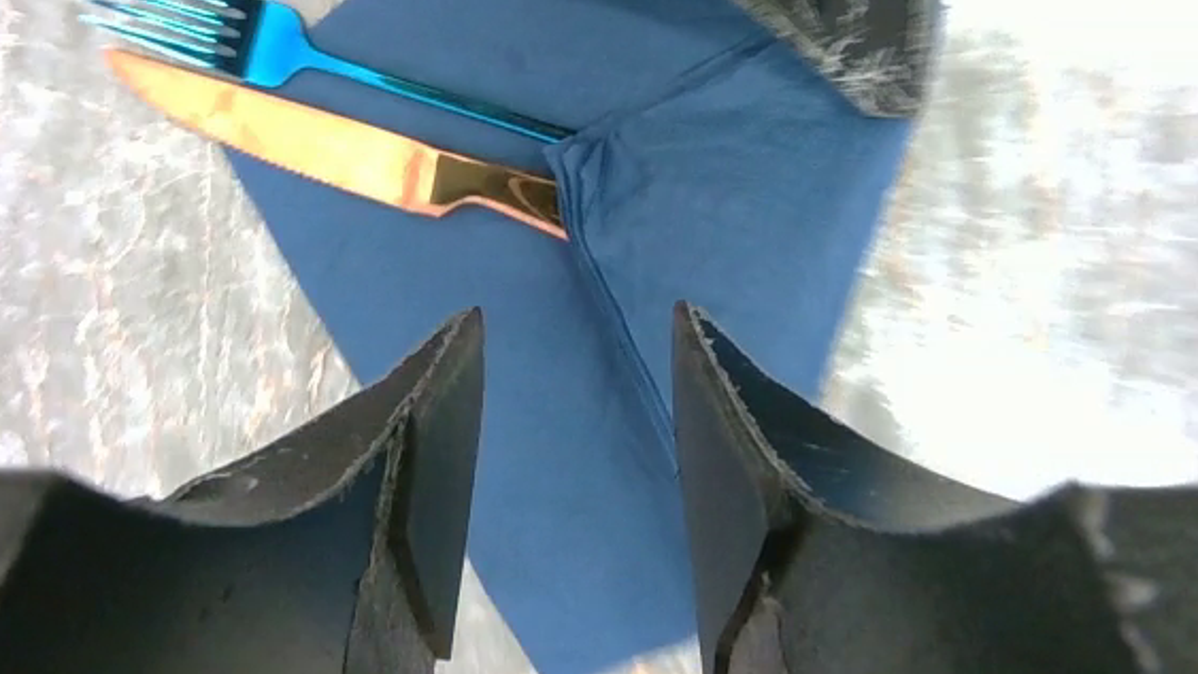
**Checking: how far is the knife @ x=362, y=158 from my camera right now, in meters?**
0.233 meters

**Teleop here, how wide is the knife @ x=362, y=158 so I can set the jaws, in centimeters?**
1.9 centimeters

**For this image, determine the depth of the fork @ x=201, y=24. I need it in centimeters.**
24.3 centimeters

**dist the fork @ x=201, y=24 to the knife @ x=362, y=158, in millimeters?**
65 millimeters

